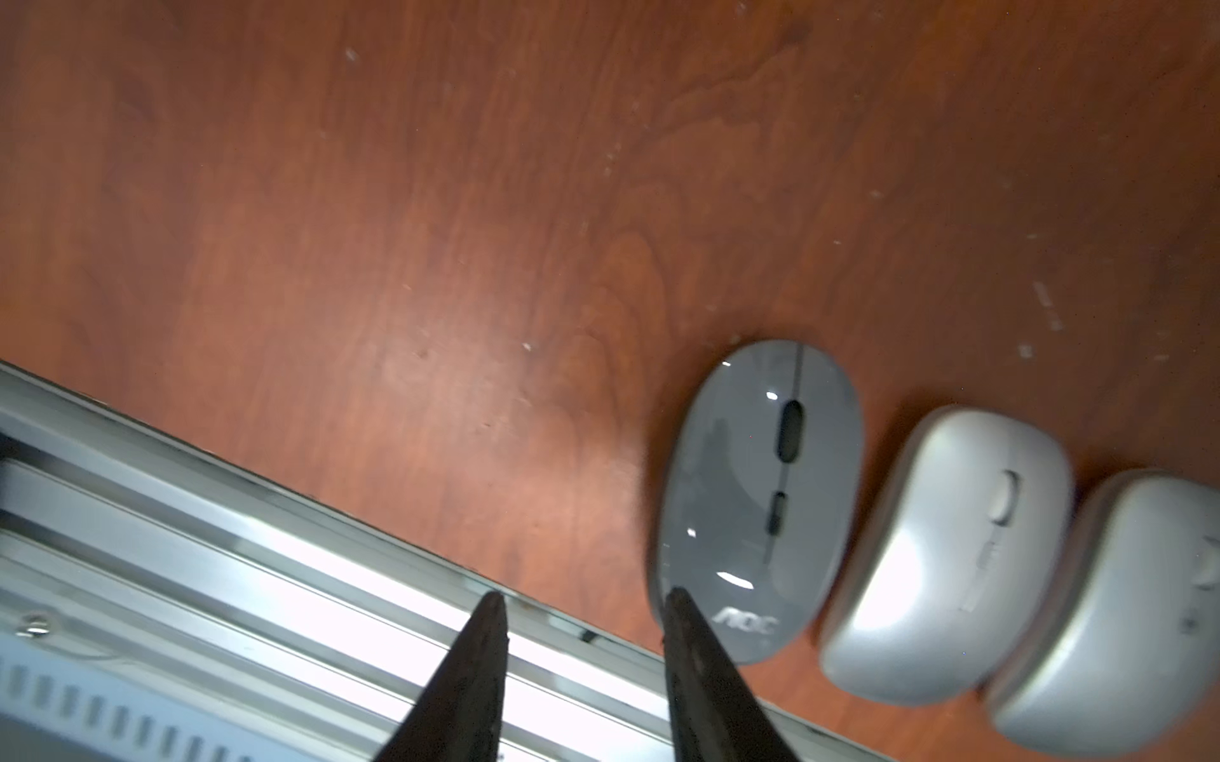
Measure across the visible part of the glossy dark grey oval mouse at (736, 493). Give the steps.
Physical size ≈ 6.4 cm
Edge pixels: (668, 470), (850, 532)
Apparent size = √((850 − 668)² + (532 − 470)²) = 192 px
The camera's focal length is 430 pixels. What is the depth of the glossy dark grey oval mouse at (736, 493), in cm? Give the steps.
Distance from the camera = focal length × physical size / apparent size = 430 × 6.4 / 192 = 14.3 cm
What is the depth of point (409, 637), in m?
0.173
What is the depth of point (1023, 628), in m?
0.147
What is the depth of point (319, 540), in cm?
16.5
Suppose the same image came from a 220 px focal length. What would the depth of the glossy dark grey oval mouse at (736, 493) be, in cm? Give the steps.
Distance from the camera = focal length × physical size / apparent size = 220 × 6.4 / 192 = 7.3 cm
